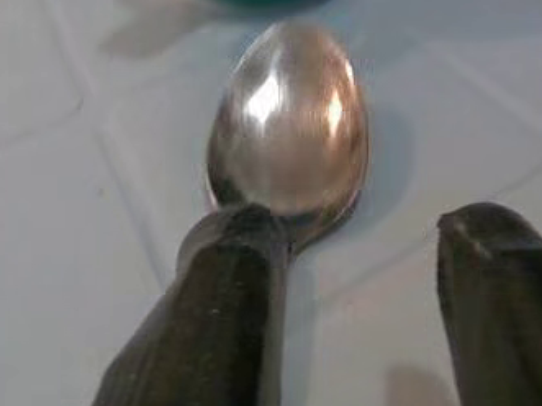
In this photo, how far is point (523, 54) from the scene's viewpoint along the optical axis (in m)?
0.201

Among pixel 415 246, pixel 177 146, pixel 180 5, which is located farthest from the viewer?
pixel 180 5

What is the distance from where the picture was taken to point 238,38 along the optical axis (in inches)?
8.89

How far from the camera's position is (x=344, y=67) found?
168 mm

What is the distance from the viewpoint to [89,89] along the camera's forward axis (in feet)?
0.697

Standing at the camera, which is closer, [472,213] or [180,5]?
[472,213]

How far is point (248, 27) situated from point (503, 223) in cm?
16.3

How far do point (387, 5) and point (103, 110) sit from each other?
107 millimetres

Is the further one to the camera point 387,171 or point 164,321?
point 387,171

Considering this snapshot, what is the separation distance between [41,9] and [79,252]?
0.138 meters

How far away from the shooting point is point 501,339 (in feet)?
0.225

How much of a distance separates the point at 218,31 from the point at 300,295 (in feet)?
0.404

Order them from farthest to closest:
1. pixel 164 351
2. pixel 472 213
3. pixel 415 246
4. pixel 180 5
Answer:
pixel 180 5 → pixel 415 246 → pixel 472 213 → pixel 164 351

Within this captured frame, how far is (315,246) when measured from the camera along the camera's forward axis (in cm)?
14.9

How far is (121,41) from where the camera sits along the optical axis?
232 millimetres

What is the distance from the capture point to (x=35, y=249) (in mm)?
161

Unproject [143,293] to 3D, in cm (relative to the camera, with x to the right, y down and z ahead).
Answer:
(-2.7, 1.9, 14.4)

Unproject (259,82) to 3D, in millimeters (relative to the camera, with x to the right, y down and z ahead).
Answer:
(-3, -30, 166)

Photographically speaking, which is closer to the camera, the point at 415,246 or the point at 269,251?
the point at 269,251

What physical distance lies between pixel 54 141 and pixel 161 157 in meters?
0.036

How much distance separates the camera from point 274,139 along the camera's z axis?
15.3 centimetres

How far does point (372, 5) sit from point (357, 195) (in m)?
0.109

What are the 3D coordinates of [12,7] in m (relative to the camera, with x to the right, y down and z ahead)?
(-0.099, -0.075, 0.261)
